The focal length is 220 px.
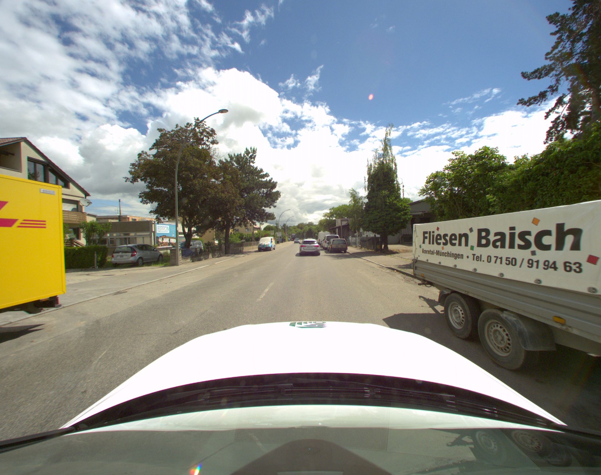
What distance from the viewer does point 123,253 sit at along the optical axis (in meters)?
15.6

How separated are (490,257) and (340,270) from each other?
26.0 feet

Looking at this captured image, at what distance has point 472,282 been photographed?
3.02 metres

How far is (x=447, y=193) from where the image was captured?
1304 centimetres

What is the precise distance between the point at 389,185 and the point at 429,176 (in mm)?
8280

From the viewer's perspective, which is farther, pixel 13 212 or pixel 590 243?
pixel 13 212

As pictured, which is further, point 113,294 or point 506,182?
point 113,294

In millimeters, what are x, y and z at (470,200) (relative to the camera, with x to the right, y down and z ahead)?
(7280, -1535, 9852)

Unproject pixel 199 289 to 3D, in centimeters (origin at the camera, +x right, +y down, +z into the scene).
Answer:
(-334, 168, 715)

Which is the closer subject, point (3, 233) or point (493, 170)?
point (3, 233)

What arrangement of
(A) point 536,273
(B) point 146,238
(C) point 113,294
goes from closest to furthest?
(A) point 536,273 → (C) point 113,294 → (B) point 146,238

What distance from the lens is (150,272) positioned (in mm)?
11898

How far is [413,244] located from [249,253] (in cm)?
2240

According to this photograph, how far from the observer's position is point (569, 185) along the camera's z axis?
496 cm

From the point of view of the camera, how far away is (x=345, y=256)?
726 inches

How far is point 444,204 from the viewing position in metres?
11.7

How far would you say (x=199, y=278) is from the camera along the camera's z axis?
9.36 m

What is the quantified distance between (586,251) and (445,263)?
1.82 metres

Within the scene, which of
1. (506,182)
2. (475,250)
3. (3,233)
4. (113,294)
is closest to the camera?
(475,250)

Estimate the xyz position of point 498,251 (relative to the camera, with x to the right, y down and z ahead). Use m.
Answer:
(2.24, 0.17, 2.60)

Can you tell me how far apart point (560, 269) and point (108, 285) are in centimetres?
1199

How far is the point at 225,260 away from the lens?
1786 centimetres

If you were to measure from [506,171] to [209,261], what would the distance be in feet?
57.8
